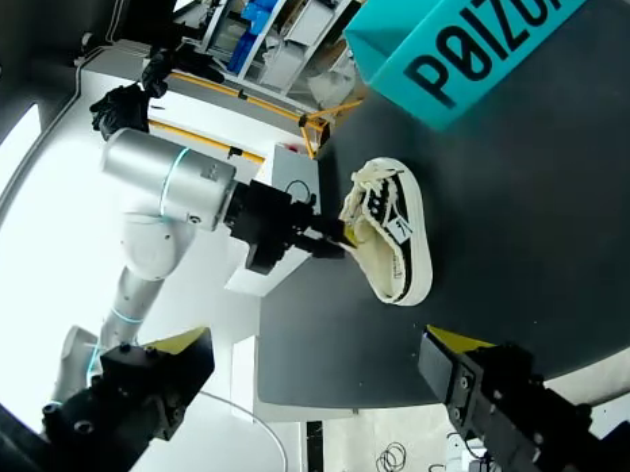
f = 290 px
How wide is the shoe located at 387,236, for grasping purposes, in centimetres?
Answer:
11.2 centimetres
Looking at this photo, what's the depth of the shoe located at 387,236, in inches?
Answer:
14.1 inches
